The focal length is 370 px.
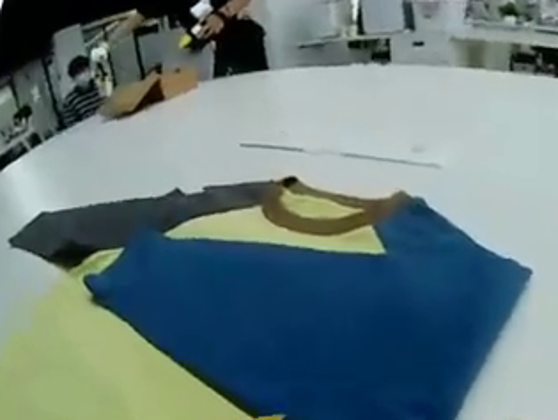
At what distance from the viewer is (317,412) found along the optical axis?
0.15m

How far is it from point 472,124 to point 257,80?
78.7 cm

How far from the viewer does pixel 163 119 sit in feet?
2.98

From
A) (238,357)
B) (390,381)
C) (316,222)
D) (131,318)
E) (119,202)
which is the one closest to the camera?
(390,381)

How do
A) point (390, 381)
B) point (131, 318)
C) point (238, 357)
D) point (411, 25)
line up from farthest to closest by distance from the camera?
1. point (411, 25)
2. point (131, 318)
3. point (238, 357)
4. point (390, 381)

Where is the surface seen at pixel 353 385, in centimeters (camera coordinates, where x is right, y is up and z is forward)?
(3.1, -8.0, 15.6)

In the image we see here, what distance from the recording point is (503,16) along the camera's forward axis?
383.1cm

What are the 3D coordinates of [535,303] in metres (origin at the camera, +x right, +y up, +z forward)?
(0.144, -0.053, 0.172)

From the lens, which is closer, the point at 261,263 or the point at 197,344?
the point at 197,344

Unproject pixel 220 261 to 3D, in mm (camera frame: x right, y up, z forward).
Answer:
(-44, -37, 275)

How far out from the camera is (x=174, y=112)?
3.124ft

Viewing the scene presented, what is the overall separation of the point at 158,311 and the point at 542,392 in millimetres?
234

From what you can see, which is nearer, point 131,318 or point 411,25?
point 131,318

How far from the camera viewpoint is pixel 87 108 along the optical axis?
2.52 metres

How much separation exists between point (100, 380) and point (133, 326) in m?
0.05

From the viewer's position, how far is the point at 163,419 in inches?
6.77

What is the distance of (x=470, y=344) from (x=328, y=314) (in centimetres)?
8.0

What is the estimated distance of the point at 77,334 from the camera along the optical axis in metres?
0.25

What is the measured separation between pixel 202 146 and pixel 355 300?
17.33 inches

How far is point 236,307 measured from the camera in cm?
22.8

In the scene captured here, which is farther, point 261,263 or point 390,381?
point 261,263

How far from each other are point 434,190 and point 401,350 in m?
0.19

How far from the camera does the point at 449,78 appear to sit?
713 mm
